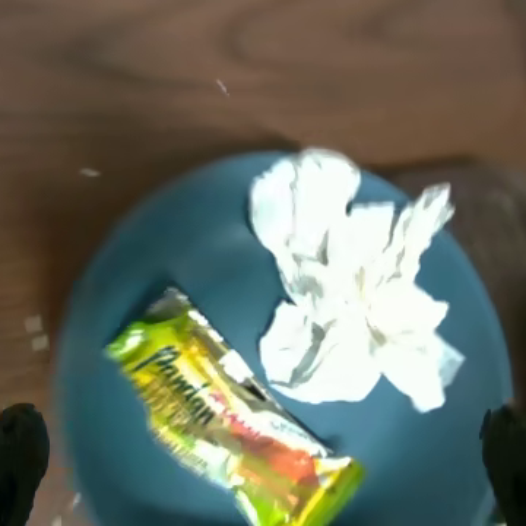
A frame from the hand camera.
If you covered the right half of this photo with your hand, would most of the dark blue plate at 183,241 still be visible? Yes.
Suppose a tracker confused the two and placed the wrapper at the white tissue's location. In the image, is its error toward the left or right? Right.
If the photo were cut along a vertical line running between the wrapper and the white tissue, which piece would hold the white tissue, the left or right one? Right.
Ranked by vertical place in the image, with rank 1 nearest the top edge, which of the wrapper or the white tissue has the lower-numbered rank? The white tissue.
